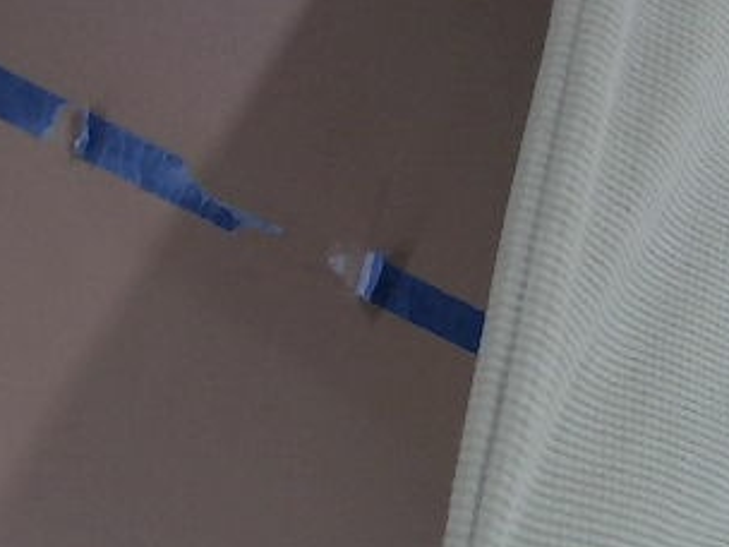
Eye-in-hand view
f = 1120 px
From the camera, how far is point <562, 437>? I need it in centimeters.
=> around 21 centimeters
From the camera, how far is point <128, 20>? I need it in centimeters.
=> around 24 centimeters
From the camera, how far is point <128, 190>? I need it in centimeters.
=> around 24 centimeters
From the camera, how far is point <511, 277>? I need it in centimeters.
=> around 18 centimeters
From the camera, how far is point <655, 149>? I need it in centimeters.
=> around 22 centimeters
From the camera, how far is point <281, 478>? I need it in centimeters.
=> around 26 centimeters
